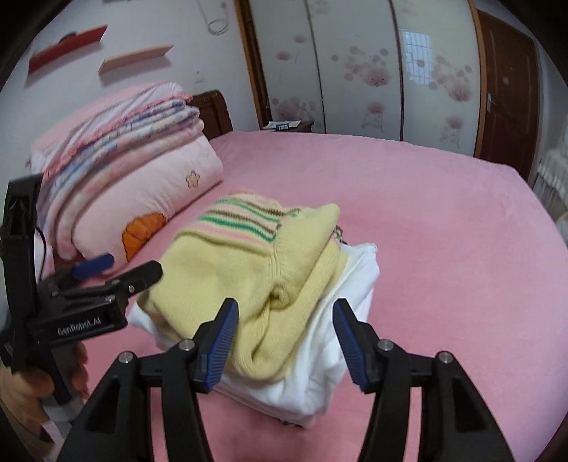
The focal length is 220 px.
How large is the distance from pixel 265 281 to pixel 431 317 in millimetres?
344

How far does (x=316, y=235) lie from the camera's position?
19.8cm

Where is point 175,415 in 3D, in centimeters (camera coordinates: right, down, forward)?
(-3.6, 5.5, 4.8)

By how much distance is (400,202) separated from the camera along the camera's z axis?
0.597 m

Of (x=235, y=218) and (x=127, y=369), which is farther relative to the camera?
(x=235, y=218)

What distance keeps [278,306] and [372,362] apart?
0.090 m

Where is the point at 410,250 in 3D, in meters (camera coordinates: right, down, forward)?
(0.292, 0.010, 0.450)

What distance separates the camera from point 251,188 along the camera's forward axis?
2.627ft

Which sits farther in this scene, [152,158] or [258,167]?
[258,167]

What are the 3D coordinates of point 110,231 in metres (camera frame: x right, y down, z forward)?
(-0.508, -0.042, 0.479)

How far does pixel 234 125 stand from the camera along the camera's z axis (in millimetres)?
1718

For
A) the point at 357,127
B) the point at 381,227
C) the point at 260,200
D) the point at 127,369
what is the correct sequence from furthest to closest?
the point at 357,127, the point at 381,227, the point at 260,200, the point at 127,369

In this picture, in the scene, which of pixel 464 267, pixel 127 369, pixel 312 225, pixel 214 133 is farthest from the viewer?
pixel 214 133

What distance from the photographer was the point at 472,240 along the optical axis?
0.424 m

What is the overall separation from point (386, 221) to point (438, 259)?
7.13 inches

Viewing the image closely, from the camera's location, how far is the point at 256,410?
0.265 m

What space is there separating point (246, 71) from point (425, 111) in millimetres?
1674

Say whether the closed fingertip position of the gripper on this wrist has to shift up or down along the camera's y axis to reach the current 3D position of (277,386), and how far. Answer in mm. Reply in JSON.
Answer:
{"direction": "down", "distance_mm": 69}

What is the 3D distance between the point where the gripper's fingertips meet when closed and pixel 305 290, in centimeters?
4.1

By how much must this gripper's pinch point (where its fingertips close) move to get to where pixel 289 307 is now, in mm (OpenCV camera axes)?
(2, 9, 28)

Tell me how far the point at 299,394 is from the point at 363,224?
489 millimetres

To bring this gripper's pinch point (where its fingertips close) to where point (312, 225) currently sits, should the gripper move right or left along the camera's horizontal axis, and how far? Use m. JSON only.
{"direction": "right", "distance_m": 0.025}

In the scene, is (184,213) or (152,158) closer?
(152,158)

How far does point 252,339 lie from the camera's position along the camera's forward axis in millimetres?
138

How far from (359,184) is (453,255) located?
0.413m

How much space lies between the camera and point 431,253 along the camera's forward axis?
0.430 meters

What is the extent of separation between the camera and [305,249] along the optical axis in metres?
0.184
